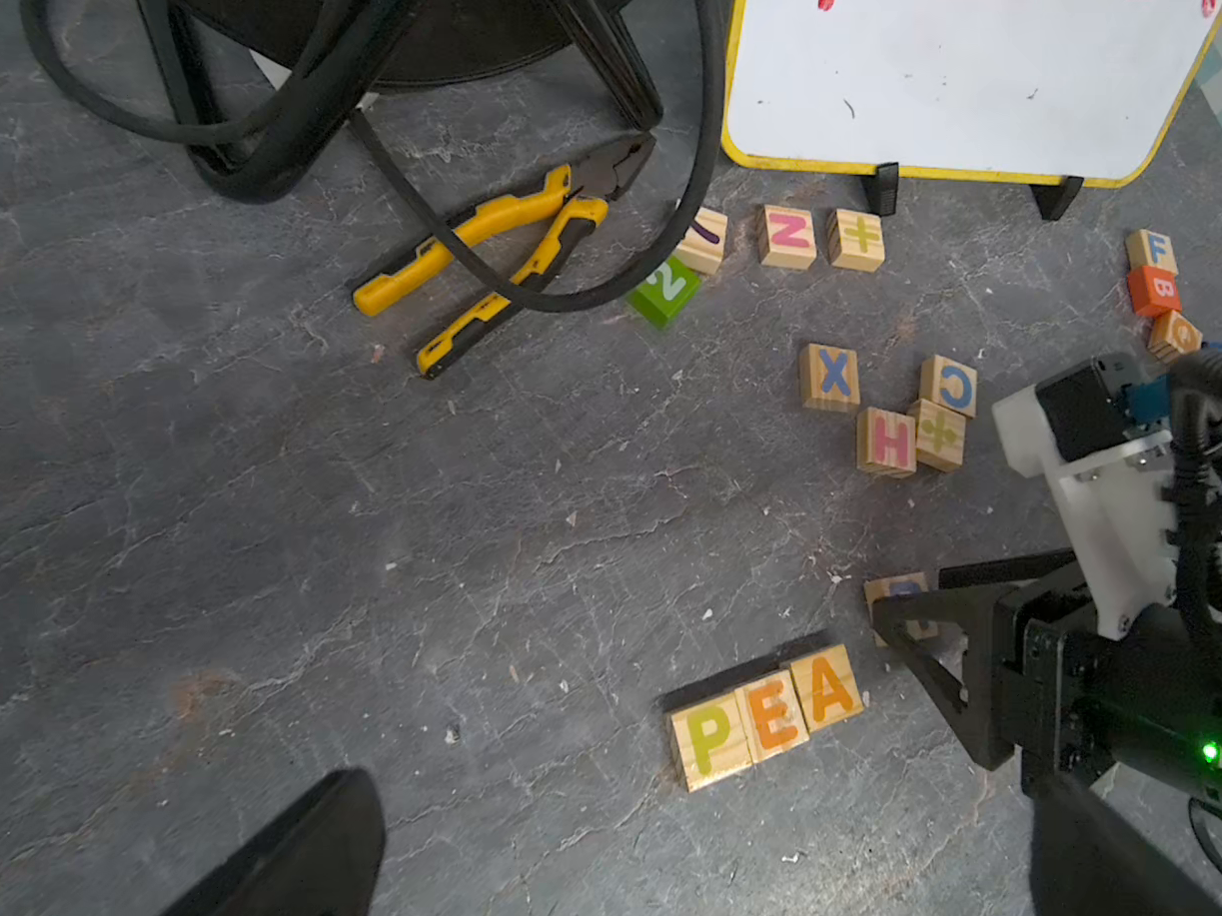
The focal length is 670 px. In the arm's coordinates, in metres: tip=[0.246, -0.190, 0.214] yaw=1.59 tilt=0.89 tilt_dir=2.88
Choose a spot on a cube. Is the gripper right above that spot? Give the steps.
Cube: at (673, 291)
Going straight down, the gripper lands at: (540, 747)
Error right in the picture ≈ 0.049 m
Error up in the picture ≈ 0.201 m
Picture right, in the arm's axes = (cos(yaw), sin(yaw)) = (cos(1.59), sin(1.59)) = (-0.019, 1.000)
Picture up, in the arm's axes = (-sin(yaw), cos(yaw)) = (-1.000, -0.019)
Move = error right * picture right + error up * picture up = 0.049 * (-0.019, 1.000) + 0.201 * (-1.000, -0.019) = (-0.202, 0.045) m
New position = tip + move = (0.246, -0.190) + (-0.202, 0.045) = (0.044, -0.145) m
Distance to move = sqrt((-0.202)^2 + 0.045^2) = 0.207 m
Lined up (within 0.02 m)? 0.207 >= 0.02, so no
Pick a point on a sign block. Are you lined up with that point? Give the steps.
Sign block: at (946, 387)
Going straight down, the gripper lands at: (540, 747)
Error right in the picture ≈ 0.212 m
Error up in the picture ≈ 0.175 m
Picture right, in the arm's axes = (cos(yaw), sin(yaw)) = (cos(1.59), sin(1.59)) = (-0.019, 1.000)
Picture up, in the arm's axes = (-sin(yaw), cos(yaw)) = (-1.000, -0.019)
Move = error right * picture right + error up * picture up = 0.212 * (-0.019, 1.000) + 0.175 * (-1.000, -0.019) = (-0.179, 0.209) m
New position = tip + move = (0.246, -0.190) + (-0.179, 0.209) = (0.067, 0.019) m
Distance to move = sqrt((-0.179)^2 + 0.209^2) = 0.275 m
Lined up (within 0.02 m)? 0.275 >= 0.02, so no
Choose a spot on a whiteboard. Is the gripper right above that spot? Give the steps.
Whiteboard: at (960, 74)
Going straight down, the gripper lands at: (540, 747)
Error right in the picture ≈ 0.202 m
Error up in the picture ≈ 0.334 m
Picture right, in the arm's axes = (cos(yaw), sin(yaw)) = (cos(1.59), sin(1.59)) = (-0.019, 1.000)
Picture up, in the arm's axes = (-sin(yaw), cos(yaw)) = (-1.000, -0.019)
Move = error right * picture right + error up * picture up = 0.202 * (-0.019, 1.000) + 0.334 * (-1.000, -0.019) = (-0.338, 0.196) m
New position = tip + move = (0.246, -0.190) + (-0.338, 0.196) = (-0.092, 0.006) m
Distance to move = sqrt((-0.338)^2 + 0.196^2) = 0.391 m
Lined up (within 0.02 m)? 0.391 >= 0.02, so no
